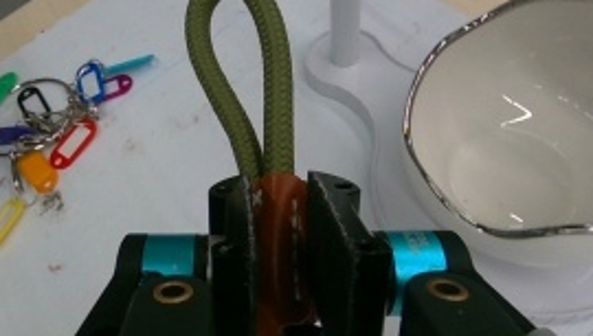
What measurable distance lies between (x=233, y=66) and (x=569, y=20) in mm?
227

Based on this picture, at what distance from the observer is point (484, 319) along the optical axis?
0.209 ft

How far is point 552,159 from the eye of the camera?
0.997 ft

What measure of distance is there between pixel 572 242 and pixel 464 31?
12.0 centimetres

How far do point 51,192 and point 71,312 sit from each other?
0.328 feet

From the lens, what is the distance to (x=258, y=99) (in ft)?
1.221

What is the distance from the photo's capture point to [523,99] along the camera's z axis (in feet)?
0.993

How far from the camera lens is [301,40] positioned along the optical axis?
1.312 ft

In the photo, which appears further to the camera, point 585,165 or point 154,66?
point 154,66

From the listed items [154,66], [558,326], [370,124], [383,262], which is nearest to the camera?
[383,262]

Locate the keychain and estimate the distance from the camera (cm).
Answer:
(249,75), 38.6 cm

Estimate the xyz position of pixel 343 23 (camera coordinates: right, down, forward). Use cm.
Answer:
(3.0, -9.7, 33.3)

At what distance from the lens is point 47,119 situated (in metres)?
0.372

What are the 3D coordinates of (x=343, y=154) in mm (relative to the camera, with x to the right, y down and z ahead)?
(32, -9, 342)

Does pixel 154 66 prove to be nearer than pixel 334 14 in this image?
No

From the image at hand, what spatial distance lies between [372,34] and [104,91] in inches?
8.56

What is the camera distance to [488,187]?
30.6 cm

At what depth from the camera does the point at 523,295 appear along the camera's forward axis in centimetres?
27.2
